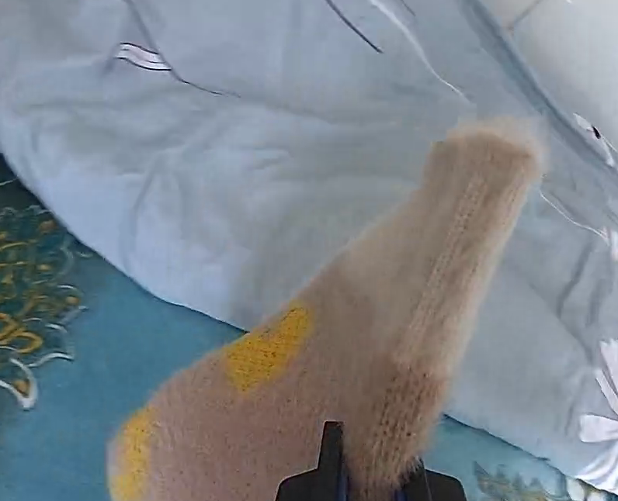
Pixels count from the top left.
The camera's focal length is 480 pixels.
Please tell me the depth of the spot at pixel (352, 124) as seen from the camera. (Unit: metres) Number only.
0.522
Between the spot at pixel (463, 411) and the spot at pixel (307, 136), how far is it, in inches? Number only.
12.9
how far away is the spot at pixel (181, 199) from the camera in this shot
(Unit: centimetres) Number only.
39.1
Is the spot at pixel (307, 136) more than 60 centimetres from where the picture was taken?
No.
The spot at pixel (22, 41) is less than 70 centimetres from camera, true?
Yes.
